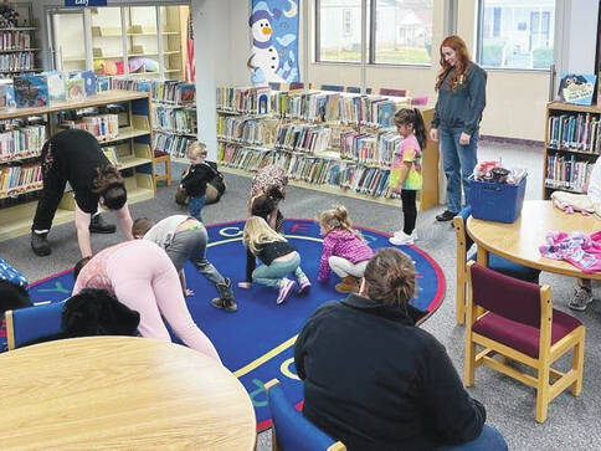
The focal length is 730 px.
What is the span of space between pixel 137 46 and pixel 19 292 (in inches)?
377

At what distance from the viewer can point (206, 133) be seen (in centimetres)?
968

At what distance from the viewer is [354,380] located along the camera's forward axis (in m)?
2.47

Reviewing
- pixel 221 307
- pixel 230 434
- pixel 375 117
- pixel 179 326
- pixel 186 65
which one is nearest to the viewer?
pixel 230 434

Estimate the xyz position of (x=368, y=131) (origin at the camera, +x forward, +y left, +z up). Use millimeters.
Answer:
(8291, -774, 1079)

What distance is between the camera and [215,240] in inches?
271

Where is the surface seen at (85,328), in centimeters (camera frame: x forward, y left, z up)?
(331, 98, -47)

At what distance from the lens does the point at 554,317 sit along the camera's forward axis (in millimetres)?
4061

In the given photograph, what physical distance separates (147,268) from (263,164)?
5497mm

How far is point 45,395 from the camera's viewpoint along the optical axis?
2664 mm

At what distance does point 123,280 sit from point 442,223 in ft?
14.2

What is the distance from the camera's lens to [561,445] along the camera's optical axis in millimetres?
3647

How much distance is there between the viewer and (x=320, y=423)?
2575mm

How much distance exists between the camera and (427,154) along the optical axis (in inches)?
305

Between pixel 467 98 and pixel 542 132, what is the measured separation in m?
3.72

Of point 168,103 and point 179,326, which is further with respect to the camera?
point 168,103

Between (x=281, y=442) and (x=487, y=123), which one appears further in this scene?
(x=487, y=123)

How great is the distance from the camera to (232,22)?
31.1ft

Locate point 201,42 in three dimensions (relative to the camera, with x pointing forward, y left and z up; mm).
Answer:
(9458, 1281, 2370)

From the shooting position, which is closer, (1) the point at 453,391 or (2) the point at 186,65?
(1) the point at 453,391

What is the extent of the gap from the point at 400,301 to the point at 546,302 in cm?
118

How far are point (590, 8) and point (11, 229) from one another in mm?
5869

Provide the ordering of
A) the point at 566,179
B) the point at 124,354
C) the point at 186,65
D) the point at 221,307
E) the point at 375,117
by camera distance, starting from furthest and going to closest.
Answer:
1. the point at 186,65
2. the point at 375,117
3. the point at 566,179
4. the point at 221,307
5. the point at 124,354
